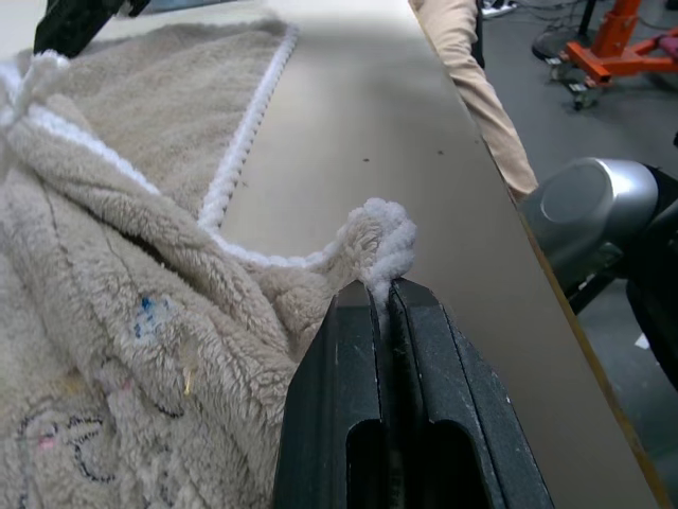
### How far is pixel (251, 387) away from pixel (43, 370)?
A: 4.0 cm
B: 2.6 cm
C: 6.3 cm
C

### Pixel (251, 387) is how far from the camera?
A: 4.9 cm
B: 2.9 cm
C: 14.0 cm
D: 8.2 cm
D

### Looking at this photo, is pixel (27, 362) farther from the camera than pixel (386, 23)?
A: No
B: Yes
A

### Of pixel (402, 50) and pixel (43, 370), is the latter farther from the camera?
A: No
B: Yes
A

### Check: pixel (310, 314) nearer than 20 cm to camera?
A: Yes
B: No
A

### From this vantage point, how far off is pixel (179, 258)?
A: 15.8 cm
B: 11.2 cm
B

